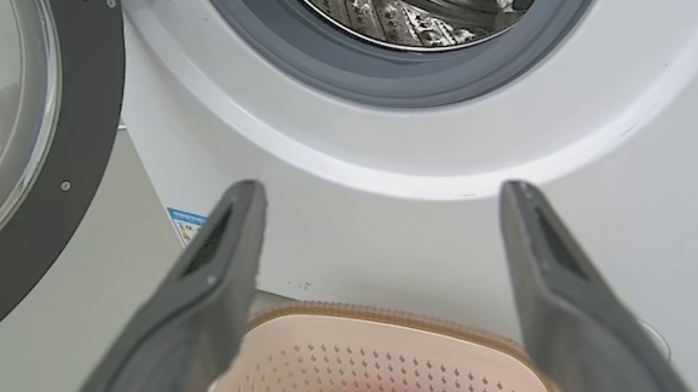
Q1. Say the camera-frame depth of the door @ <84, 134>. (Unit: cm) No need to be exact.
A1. 51 cm

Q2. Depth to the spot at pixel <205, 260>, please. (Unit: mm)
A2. 94 mm

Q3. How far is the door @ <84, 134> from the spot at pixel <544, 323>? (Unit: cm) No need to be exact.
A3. 49 cm

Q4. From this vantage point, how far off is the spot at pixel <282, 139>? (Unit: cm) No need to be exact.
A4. 57 cm

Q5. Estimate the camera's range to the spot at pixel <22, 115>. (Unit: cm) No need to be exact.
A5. 47 cm

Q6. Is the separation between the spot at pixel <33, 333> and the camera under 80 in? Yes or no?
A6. Yes

